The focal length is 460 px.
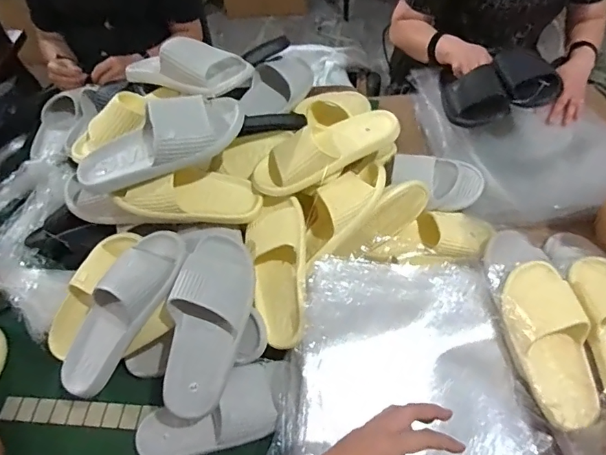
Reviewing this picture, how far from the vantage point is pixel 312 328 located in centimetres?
69.0

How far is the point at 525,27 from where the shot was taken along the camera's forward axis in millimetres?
1037

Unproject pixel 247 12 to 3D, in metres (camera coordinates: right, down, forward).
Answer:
(-0.260, -1.009, 2.266)

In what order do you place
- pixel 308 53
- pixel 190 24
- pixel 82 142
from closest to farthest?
pixel 82 142
pixel 190 24
pixel 308 53

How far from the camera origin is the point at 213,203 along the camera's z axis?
30.17 inches

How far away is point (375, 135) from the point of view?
797 millimetres

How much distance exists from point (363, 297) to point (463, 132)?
0.489m

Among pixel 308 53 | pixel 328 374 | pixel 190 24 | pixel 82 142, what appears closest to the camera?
pixel 328 374

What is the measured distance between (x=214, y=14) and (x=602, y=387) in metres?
2.235

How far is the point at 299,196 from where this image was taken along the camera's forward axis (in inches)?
30.84

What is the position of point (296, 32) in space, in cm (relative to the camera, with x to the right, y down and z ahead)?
(-2.8, -97.0, 238.4)

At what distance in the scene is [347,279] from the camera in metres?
0.713

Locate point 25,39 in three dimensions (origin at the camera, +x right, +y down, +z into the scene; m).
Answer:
(-0.822, -0.555, 1.455)

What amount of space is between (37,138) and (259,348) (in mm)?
766

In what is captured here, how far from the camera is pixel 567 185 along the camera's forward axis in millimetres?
883

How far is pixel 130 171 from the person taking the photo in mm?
728

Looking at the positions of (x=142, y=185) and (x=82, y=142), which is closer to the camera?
(x=142, y=185)

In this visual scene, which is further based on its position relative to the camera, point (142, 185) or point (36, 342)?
point (36, 342)

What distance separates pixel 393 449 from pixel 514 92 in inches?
29.38

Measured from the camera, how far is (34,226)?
0.931 meters

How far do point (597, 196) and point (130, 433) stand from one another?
0.914 metres

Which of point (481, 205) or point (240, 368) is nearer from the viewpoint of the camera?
point (240, 368)

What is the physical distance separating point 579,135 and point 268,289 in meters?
0.714
